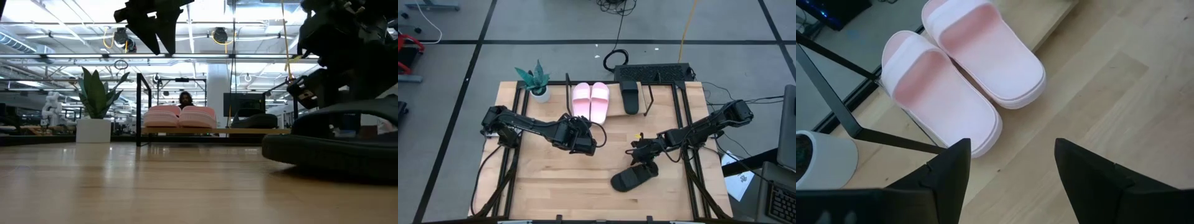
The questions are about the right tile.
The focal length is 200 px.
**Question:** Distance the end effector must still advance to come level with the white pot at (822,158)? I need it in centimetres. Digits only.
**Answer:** 17.4

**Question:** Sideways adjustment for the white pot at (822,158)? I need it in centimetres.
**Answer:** 28.6 to the left

